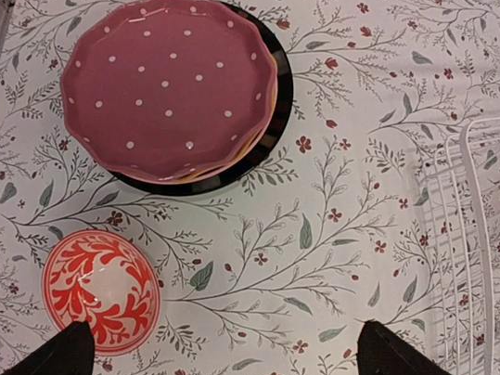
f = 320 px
After a vertical flip (top swapped with bottom), which half of the image would the part of the white-and-red patterned bowl @ (x=98, y=280) be in, right or left?
left

Which side edge of the frame is the white-and-red patterned bowl @ (x=98, y=280) closest to: right or left?
left

To push the dish rack @ (x=471, y=180) off the farther of the photo's left and right edges, which side of it do I poke, right or left?
right

